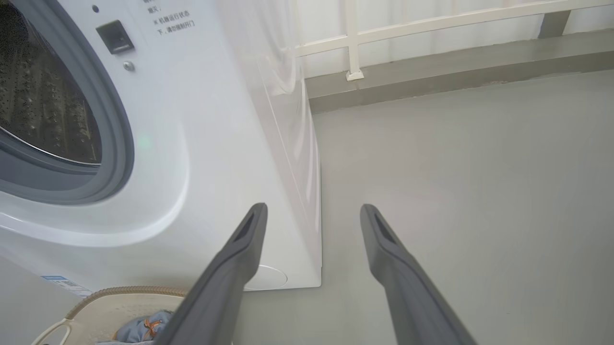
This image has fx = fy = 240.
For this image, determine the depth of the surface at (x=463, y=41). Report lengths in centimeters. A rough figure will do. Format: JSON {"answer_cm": 91}
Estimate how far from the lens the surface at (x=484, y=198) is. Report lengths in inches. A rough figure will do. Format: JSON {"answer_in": 20}
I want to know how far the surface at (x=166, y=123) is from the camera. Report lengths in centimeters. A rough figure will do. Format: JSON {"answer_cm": 22}
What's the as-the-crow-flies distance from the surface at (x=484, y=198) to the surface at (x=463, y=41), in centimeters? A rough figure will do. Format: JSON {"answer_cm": 74}
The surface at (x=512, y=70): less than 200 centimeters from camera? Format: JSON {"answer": true}
